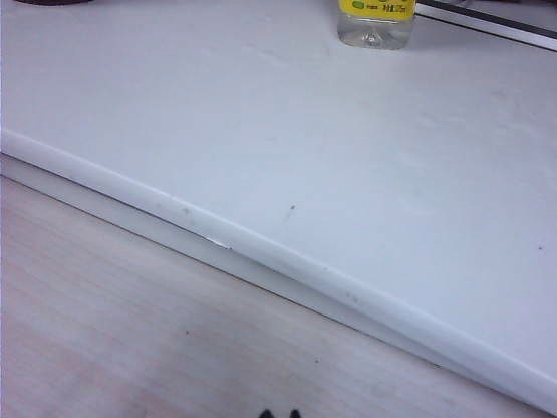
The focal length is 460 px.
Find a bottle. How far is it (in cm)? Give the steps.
Location: (371, 24)
Endpoints: (338, 24), (411, 24)
Size in the image = 411 - 338 = 73 px
Real size: about 5.2 cm
Depth = focal length * real size / size in the image = 460 * 5.2 / 73 = 32.8 cm
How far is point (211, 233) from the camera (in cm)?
19.6
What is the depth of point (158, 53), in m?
0.298
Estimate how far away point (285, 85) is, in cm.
28.3
